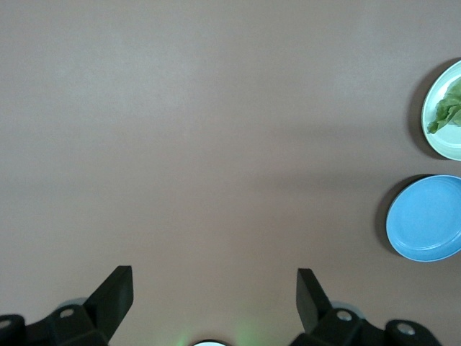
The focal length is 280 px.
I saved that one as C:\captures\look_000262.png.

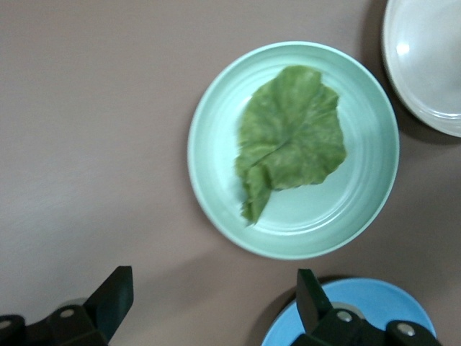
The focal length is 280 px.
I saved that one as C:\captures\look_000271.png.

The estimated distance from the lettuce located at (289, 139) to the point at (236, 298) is 0.171 m.
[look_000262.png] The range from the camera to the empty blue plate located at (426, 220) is 0.604 m.
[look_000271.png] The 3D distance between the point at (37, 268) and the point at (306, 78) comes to 0.310 m.
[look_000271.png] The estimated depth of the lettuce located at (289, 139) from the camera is 0.269 m.
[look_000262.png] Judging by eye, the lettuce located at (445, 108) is 0.536 m from the camera.
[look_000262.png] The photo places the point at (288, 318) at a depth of 0.674 m.
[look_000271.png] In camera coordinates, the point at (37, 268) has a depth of 0.263 m.
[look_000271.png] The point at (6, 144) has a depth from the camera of 0.250 m.
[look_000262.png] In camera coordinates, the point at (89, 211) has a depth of 0.603 m.
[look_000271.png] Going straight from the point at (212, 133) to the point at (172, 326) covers 0.198 m.
